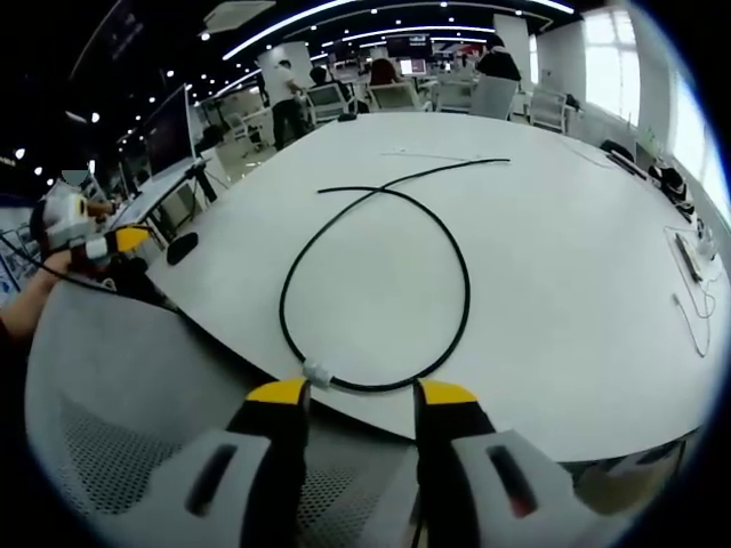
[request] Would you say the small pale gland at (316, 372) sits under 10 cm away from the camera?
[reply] no
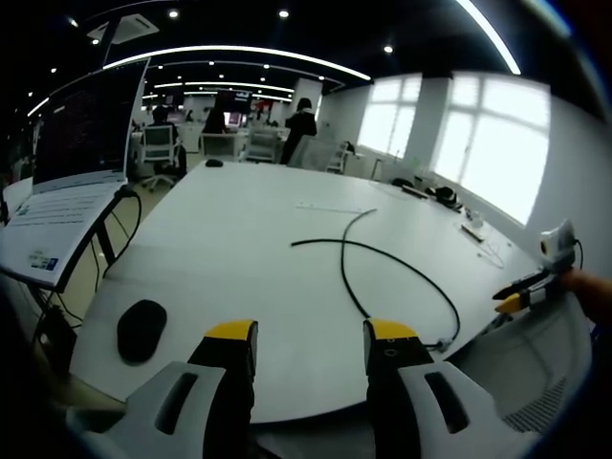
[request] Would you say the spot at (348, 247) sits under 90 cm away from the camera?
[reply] yes
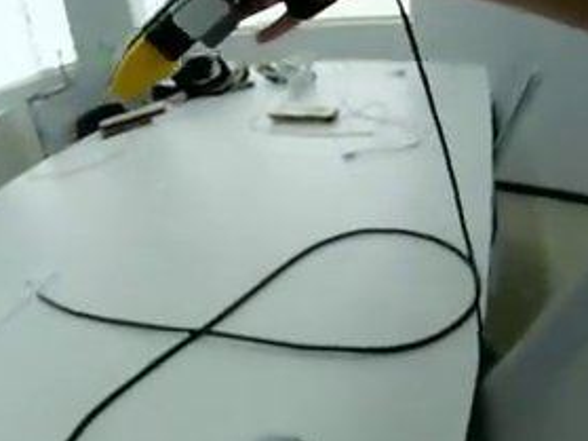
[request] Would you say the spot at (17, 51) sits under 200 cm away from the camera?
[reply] no
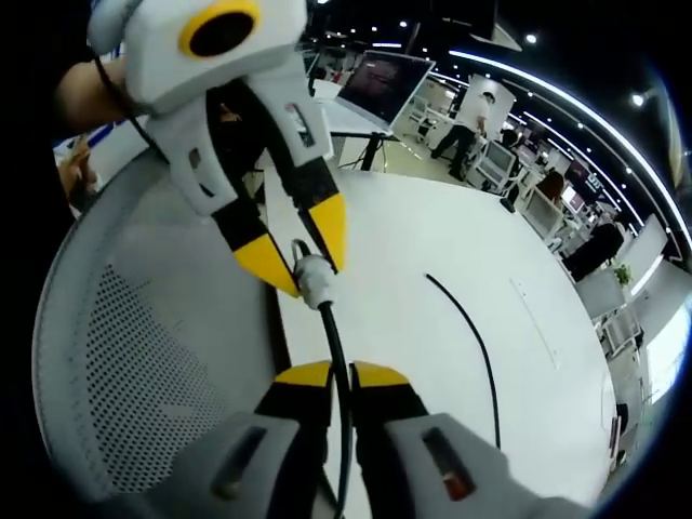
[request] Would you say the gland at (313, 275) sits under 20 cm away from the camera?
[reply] yes
